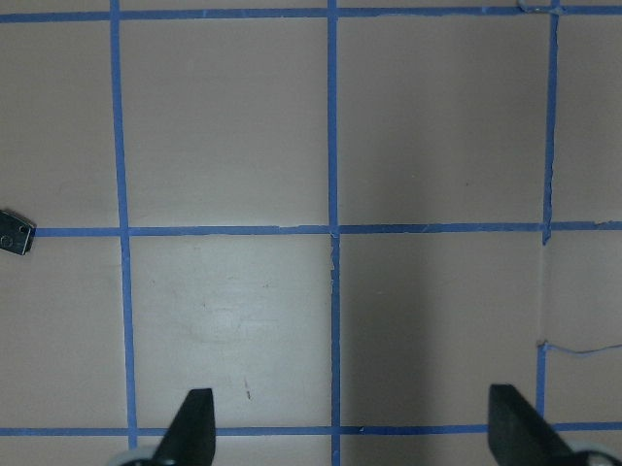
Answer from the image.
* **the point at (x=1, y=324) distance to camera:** 52.1cm
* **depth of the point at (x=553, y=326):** 52.4cm
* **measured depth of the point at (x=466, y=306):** 52.1cm
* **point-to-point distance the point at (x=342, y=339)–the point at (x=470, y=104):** 30.3cm
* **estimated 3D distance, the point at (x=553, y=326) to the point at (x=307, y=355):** 28.9cm
